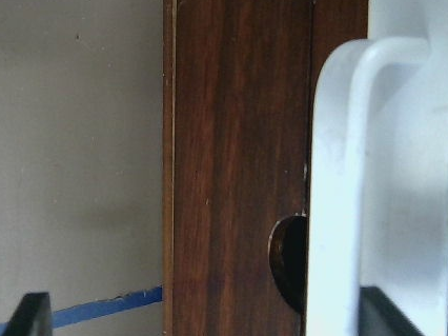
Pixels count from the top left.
What distance lies between the handle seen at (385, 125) and the tips of the gripper? Reply in plain English.
Answer:
approx 8.1 cm
